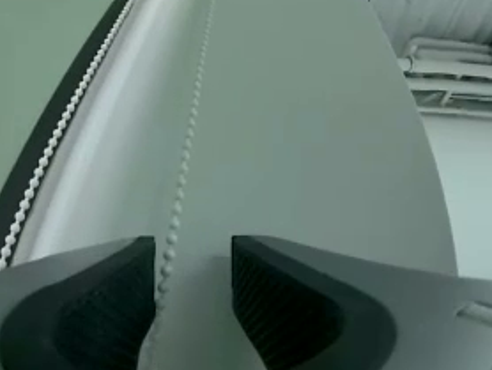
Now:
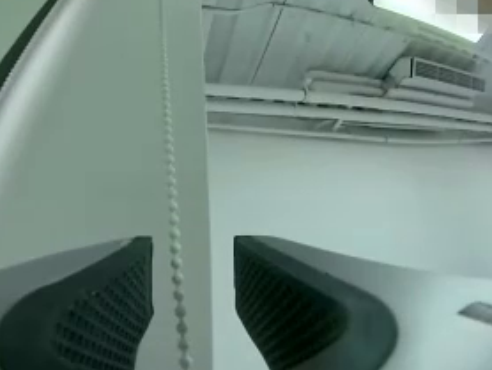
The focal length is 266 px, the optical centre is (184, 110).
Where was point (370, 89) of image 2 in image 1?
[479, 56]
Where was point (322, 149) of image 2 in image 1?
[430, 126]
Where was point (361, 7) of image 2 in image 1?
out of view
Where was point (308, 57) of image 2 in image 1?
[410, 23]
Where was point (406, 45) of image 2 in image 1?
out of view
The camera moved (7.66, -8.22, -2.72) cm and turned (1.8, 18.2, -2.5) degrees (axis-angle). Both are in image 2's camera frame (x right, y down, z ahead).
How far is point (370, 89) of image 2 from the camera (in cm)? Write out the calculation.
Same point in image 1: (479, 56)
Lens distortion: too large to triangulate
Depth by eye ≈ 193.8 cm
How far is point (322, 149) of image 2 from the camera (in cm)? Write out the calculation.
Same point in image 1: (430, 126)
Lens distortion: too large to triangulate
Depth by eye ≈ 206.8 cm
